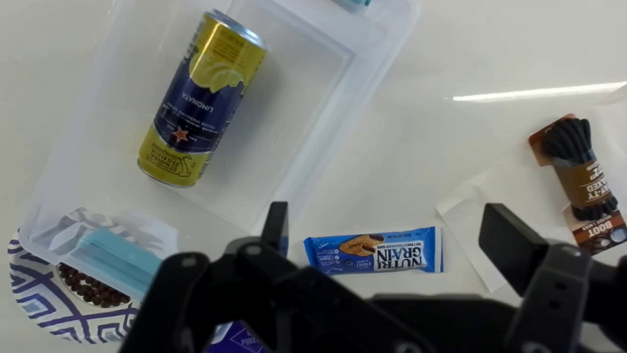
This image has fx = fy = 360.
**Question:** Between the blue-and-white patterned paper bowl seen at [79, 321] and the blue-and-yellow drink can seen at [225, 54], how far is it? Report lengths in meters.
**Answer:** 0.33 meters

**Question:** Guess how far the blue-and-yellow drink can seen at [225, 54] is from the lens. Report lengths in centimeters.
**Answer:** 28 centimeters

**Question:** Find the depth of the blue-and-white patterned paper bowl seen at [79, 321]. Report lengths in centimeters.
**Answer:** 39 centimeters

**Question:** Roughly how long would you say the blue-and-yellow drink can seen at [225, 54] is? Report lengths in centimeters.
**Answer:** 15 centimeters

